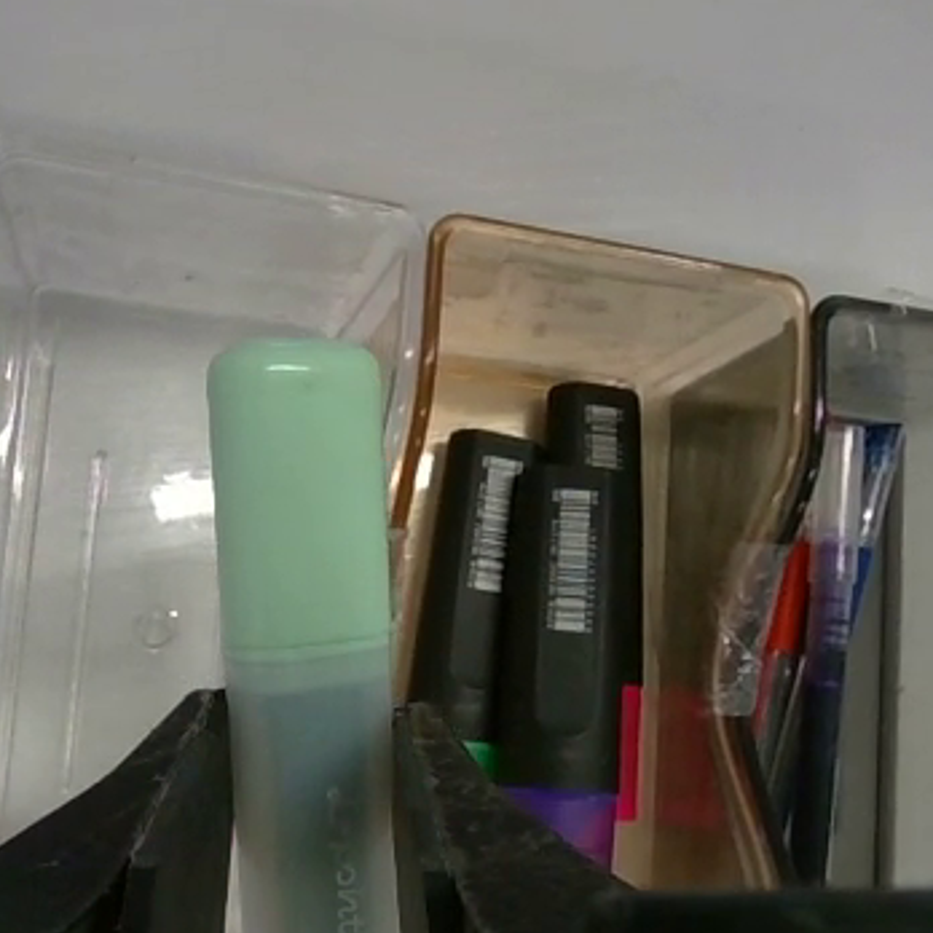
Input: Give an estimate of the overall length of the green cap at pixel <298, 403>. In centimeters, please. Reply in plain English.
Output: The estimate for the length of the green cap at pixel <298, 403> is 4 centimetres.
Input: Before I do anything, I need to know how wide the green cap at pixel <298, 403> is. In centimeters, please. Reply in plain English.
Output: A gripper closing on the green cap at pixel <298, 403> needs an opening of about 2 centimetres.
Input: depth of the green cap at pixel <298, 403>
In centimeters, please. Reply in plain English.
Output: From the viewpoint of this photo, the green cap at pixel <298, 403> is 13 centimetres away.
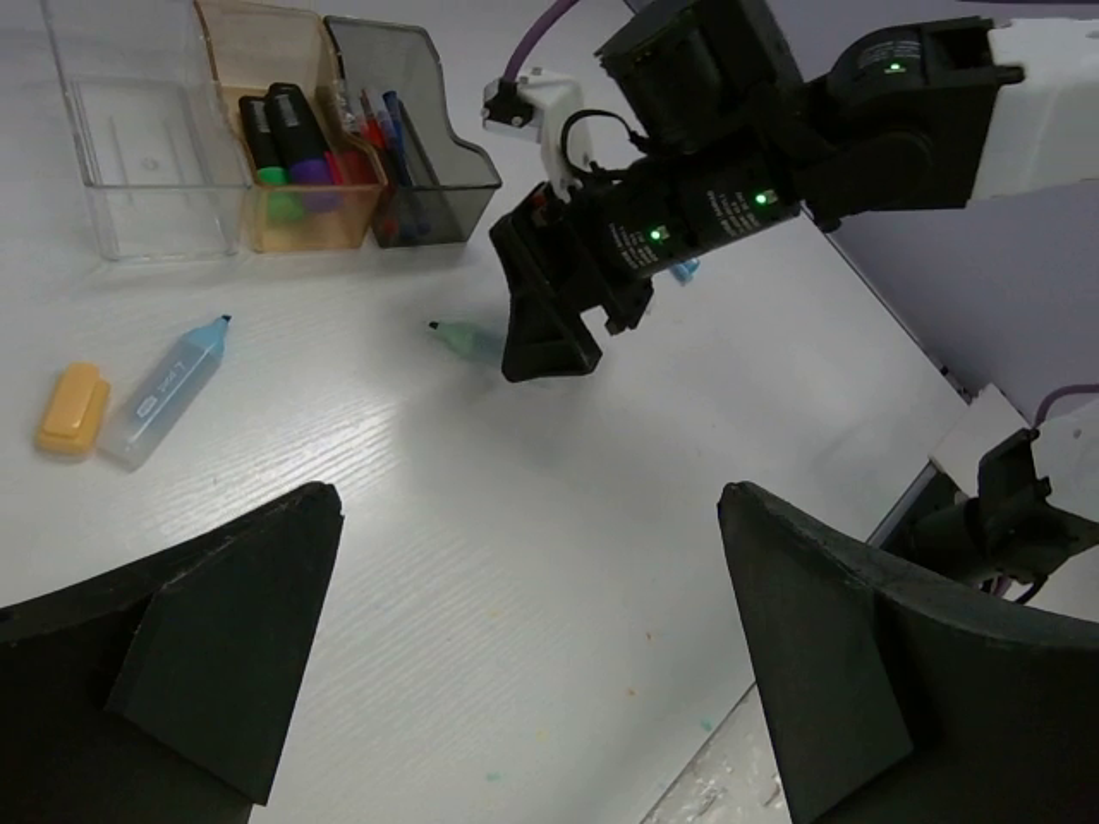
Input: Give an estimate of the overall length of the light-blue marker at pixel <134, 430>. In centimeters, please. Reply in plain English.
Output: The estimate for the length of the light-blue marker at pixel <134, 430> is 10 centimetres.
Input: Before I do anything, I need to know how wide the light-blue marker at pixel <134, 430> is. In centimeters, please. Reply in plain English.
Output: A gripper closing on the light-blue marker at pixel <134, 430> needs an opening of about 2 centimetres.
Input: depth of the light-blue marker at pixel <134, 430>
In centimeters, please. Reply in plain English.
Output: From the viewpoint of this photo, the light-blue marker at pixel <134, 430> is 34 centimetres away.
